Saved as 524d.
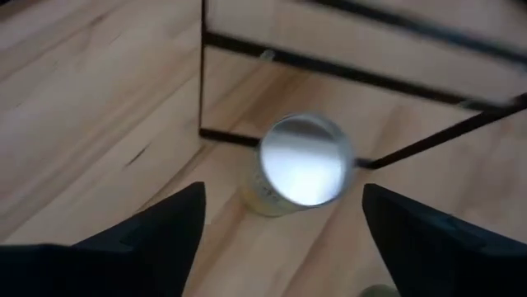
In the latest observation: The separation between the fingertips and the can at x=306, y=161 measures 8.0 cm.
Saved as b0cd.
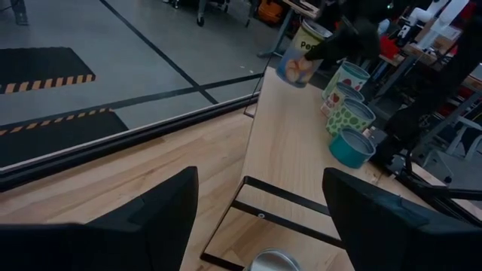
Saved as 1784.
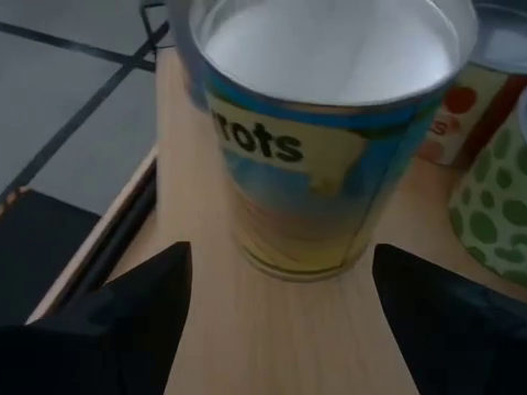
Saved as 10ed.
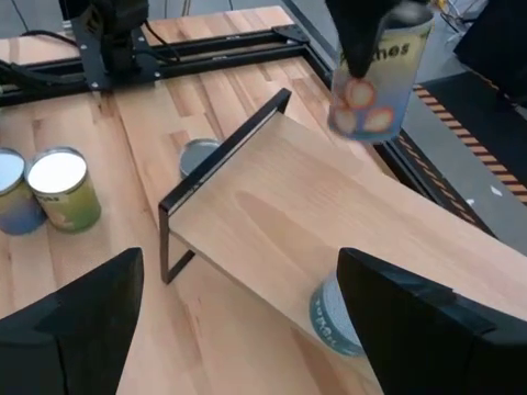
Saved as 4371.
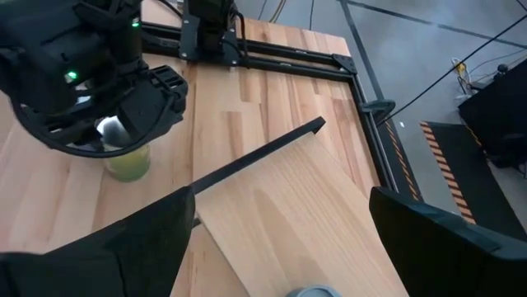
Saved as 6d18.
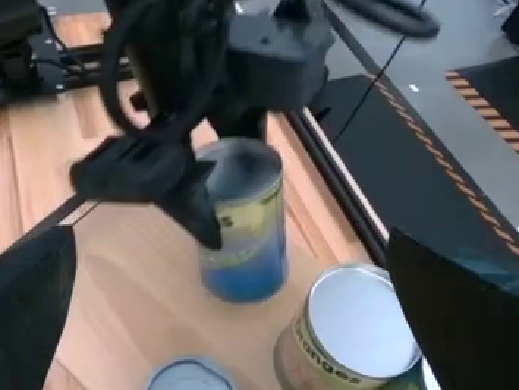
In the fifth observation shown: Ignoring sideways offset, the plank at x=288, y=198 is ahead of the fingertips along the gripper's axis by 18.8 cm.
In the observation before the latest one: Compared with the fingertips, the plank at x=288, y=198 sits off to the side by 2.2 cm to the right.
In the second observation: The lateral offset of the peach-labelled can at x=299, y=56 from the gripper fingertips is 8.7 cm to the right.
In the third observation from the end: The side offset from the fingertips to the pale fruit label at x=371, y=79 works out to 11.7 cm to the right.
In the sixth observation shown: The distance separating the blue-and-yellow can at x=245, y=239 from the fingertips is 20.4 cm.
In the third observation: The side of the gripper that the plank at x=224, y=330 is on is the left.
